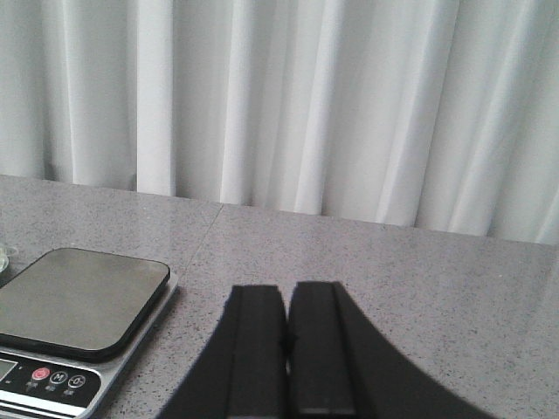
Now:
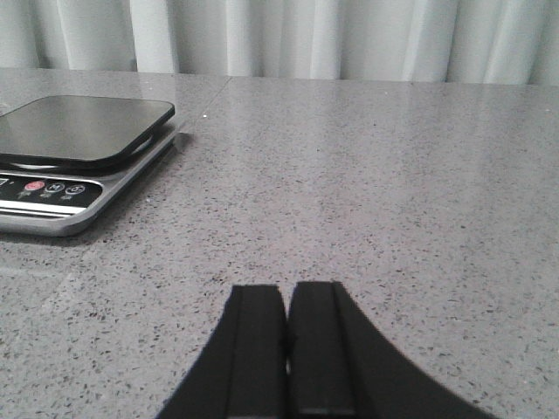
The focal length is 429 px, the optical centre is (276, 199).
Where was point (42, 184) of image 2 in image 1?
[47, 372]
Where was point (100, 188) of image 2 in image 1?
[99, 379]
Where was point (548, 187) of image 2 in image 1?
[490, 383]
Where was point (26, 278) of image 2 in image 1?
out of view
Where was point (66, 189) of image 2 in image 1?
[69, 381]
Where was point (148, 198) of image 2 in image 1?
[138, 379]
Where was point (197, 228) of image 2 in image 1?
out of view
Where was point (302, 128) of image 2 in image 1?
[282, 285]
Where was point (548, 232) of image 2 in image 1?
out of view
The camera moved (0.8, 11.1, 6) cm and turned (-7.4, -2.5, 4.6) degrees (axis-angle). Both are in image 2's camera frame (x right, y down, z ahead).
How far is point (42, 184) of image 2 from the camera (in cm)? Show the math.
Same point in image 1: (47, 372)
Lens distortion: small
With the camera's turn undone = (47, 372) rotated by (7.4, 2.5, -4.6) degrees = (91, 323)
Parallax in y = 323 − 184 = 139 px
Pixels from centre = 323 − 199 = 124 px
Depth = (focal length × move down − pixels from centre × move ahead) ÷ parallax = (429 × 11.1 − 124 × 6) ÷ 139 = (4761.9 − 744) ÷ 139 = 4017.9 ÷ 139 = 28.9 cm
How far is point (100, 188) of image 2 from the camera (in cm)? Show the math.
Same point in image 1: (99, 379)
Lens distortion: small
With the camera's turn undone = (99, 379) rotated by (7.4, 2.5, -4.6) degrees = (140, 326)
Parallax in y = 326 − 188 = 138 px
Pixels from centre = 326 − 199 = 127 px
Depth = (focal length × move down − pixels from centre × move ahead) ÷ parallax = (429 × 11.1 − 127 × 6) ÷ 138 = (4761.9 − 762) ÷ 138 = 3999.9 ÷ 138 = 29.0 cm
